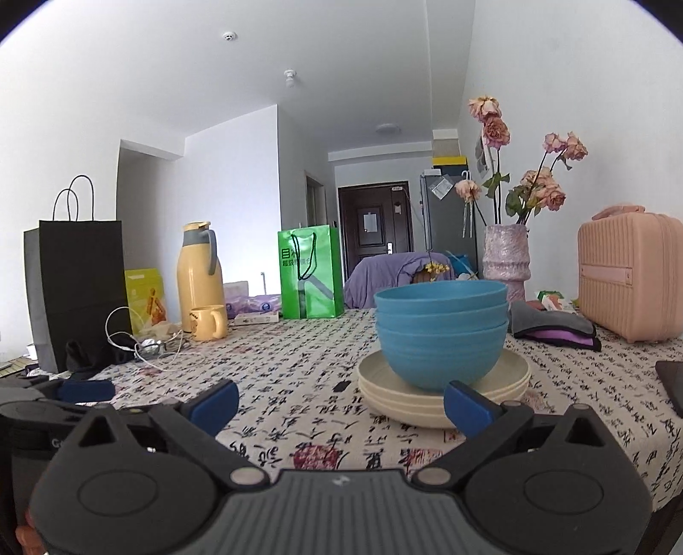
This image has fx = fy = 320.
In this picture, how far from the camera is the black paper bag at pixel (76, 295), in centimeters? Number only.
49.6
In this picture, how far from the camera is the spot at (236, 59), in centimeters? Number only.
198.3
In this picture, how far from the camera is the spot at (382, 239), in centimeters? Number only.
507.1
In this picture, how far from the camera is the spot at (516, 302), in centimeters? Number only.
57.1
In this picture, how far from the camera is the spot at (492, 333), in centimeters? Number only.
26.8
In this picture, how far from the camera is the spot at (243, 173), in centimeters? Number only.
310.2
